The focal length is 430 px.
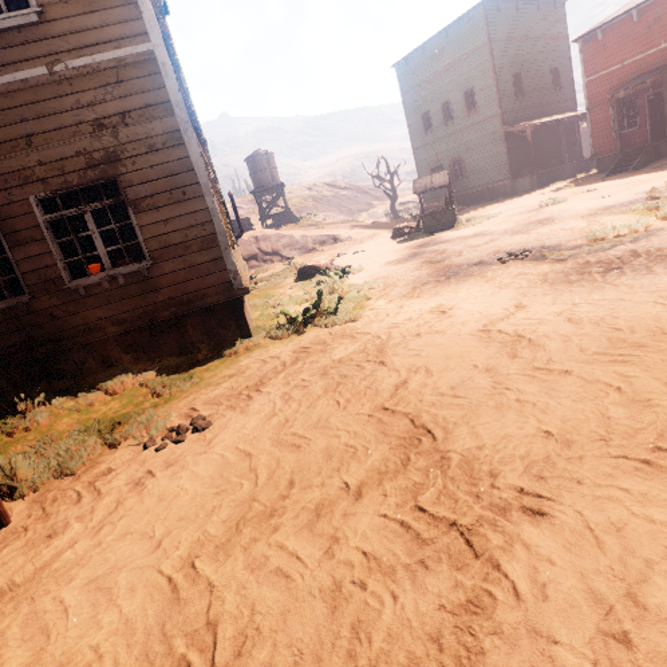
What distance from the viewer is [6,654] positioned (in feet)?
7.57

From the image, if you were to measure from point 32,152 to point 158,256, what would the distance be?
238cm

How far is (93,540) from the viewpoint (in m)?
3.12

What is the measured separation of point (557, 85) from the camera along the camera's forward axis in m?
29.2

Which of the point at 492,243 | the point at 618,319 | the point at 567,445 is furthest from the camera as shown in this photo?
the point at 492,243

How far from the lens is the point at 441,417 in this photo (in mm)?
3513

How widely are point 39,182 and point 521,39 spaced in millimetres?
30436

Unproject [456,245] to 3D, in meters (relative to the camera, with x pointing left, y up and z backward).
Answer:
(-3.64, 2.63, -12.84)

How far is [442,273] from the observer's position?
929 centimetres

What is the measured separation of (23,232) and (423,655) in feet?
26.0

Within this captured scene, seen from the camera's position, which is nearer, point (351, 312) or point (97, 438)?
point (97, 438)

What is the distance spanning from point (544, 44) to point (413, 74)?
844 cm

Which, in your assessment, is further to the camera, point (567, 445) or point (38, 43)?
point (38, 43)

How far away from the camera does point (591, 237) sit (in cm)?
826

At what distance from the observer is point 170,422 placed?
5.09 meters

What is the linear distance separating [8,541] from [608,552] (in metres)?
4.25

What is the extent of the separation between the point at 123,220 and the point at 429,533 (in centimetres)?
701

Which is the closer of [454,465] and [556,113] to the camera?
[454,465]

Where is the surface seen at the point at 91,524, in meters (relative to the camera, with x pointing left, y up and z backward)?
(1.91, -1.51, -3.36)

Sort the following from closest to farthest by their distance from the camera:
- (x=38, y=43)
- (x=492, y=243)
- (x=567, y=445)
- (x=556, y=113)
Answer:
1. (x=567, y=445)
2. (x=38, y=43)
3. (x=492, y=243)
4. (x=556, y=113)

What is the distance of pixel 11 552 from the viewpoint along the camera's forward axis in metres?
3.27

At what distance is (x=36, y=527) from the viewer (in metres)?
3.54

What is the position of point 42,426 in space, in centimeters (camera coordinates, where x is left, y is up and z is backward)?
(385, -122, -559)
